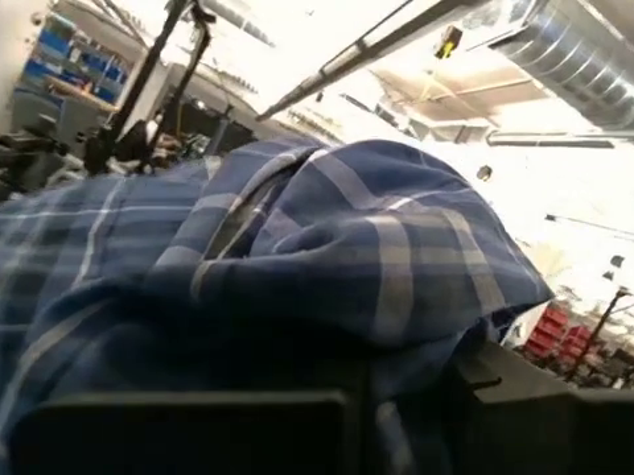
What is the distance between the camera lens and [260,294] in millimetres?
69

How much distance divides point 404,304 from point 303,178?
0.036 m

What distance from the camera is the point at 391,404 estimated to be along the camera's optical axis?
0.066 meters

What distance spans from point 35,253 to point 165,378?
0.197 feet

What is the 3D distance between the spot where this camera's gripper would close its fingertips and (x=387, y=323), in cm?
4.3

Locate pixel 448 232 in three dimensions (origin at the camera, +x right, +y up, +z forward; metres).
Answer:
(0.024, 0.001, 0.077)

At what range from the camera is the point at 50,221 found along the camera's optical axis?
11.4 centimetres

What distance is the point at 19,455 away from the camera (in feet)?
0.116

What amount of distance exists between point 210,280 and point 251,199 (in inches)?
0.89

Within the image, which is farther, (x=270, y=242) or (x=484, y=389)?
(x=270, y=242)

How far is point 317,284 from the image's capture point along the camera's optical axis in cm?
6.7

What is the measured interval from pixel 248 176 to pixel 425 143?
561.3 centimetres

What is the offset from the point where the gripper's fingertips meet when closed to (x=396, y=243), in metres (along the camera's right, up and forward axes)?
(-0.002, 0.018, -0.038)

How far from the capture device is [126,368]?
7.3 centimetres

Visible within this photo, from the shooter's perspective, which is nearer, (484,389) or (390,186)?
(484,389)

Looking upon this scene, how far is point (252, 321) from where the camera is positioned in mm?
70

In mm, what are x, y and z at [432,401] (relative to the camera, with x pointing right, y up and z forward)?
(19, -27, 69)

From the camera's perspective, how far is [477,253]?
0.250 feet

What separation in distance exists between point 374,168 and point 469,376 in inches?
1.86

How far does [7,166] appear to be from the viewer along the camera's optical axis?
6.483 feet

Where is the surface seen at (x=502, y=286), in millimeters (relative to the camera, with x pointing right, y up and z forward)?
(33, -9, 74)

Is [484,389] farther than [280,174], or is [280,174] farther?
[280,174]
